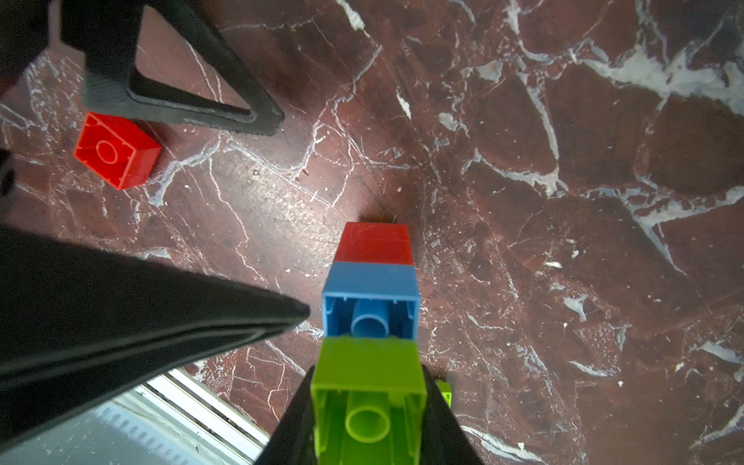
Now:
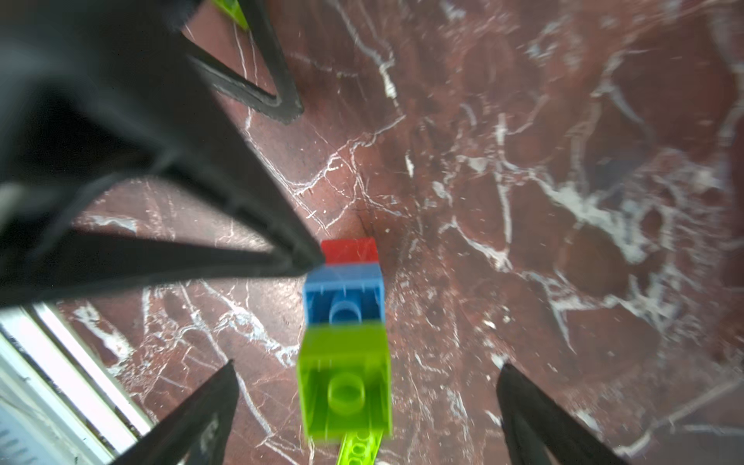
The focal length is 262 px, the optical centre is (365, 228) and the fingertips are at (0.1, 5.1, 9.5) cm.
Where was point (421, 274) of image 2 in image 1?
[453, 228]
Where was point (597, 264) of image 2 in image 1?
[703, 149]
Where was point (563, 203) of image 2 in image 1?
[631, 81]
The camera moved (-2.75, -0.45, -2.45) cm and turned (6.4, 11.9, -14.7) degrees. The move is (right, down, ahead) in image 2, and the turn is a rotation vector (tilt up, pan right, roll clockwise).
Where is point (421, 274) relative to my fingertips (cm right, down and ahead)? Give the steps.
Match in image 1: (453, 228)
Lens distortion: small
With the camera's turn undone = (453, 228) rotated by (-6.4, -11.9, 14.7) degrees = (390, 271)
Shift in x = 390 - 421 = -31 px
Pixels from centre = 390 - 365 = 25 px
Depth = (focal length * move right - pixels from centre * move ahead) / shift = (262 * (-2.75) - 25 * (-2.45)) / (-31) = (-720.5 - (-61.25)) / (-31) = -659.25 / (-31) = 21.3 cm
Right of the camera: about 4.5 cm
Down from the camera: about 3.5 cm
Offset = (right, down, depth) - fingertips = (4.5, 3.5, 21.3) - (0.1, 5.1, 9.5) = (4.4, -1.6, 11.8) cm
Between the fingers? no
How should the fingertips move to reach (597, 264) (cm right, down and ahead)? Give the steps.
Match in image 1: (703, 149)
Lens distortion: small
With the camera's turn undone = (703, 149) rotated by (-6.4, -11.9, 14.7) degrees = (589, 256)
Shift in x = 589 - 597 = -8 px, too small to triangulate
Depth by eye: about 21.3 cm
Right of the camera: about 18.9 cm
Down from the camera: about 2.7 cm
Offset = (right, down, depth) - fingertips = (18.9, 2.7, 21.3) - (0.1, 5.1, 9.5) = (18.8, -2.4, 11.8) cm
Between the fingers? no
